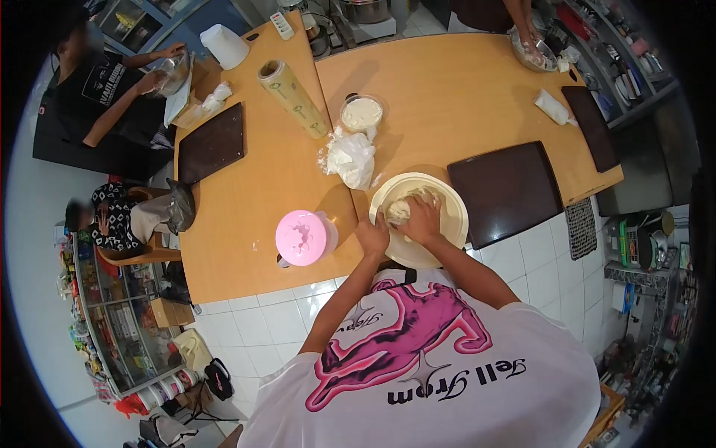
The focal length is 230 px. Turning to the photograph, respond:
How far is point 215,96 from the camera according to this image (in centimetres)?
65.6

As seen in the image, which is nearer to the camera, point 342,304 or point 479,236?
point 342,304

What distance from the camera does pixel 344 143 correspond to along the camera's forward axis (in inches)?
20.14

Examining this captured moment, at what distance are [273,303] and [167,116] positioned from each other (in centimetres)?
126.9

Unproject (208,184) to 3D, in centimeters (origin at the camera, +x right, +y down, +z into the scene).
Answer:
(-54.9, -14.9, 69.8)

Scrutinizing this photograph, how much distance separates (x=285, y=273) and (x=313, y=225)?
9.64 inches

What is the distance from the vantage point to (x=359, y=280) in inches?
17.51

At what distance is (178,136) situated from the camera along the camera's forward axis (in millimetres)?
753

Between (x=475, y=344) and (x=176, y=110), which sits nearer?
(x=475, y=344)

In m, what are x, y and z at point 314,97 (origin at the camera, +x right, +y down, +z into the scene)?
(-0.144, -0.418, 0.655)

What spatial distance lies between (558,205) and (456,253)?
1.470ft

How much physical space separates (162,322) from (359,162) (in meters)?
2.017

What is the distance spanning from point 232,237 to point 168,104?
67.3 centimetres

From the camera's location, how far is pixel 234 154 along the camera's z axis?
2.231ft

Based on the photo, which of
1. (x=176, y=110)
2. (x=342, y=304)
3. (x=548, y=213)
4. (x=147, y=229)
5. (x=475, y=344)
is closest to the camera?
(x=475, y=344)

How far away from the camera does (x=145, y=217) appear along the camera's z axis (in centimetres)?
90.4

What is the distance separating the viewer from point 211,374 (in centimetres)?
138.9

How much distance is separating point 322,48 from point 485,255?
177.0 centimetres

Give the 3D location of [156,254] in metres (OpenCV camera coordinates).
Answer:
(-1.383, 0.199, 1.102)

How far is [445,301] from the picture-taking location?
0.317 meters

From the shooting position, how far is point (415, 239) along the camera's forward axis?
1.659 feet

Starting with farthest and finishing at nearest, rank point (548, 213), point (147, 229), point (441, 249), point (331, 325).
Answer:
point (147, 229)
point (548, 213)
point (441, 249)
point (331, 325)

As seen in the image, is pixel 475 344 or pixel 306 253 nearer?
pixel 475 344
